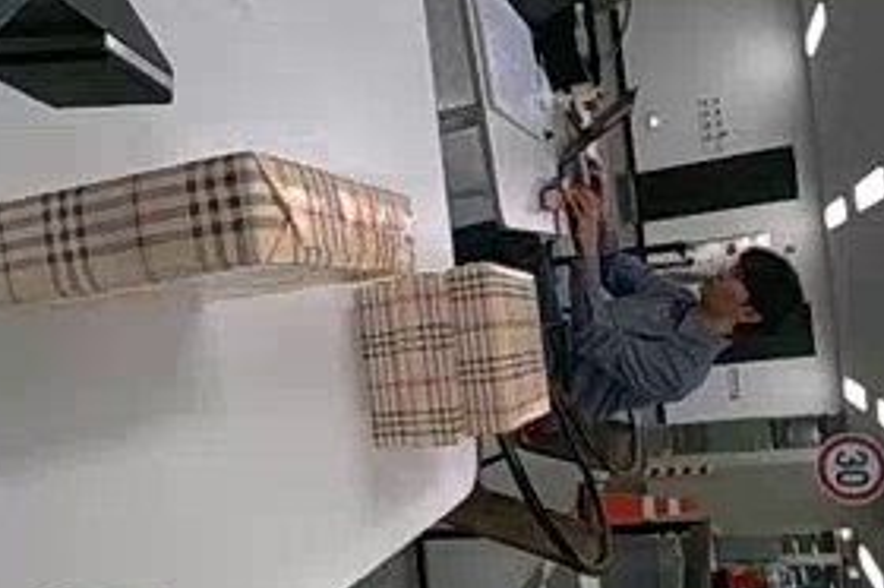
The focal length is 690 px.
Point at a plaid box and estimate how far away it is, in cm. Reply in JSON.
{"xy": [453, 343], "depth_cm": 41.6}
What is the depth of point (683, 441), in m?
10.697
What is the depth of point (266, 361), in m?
0.351
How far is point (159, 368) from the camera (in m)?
0.286
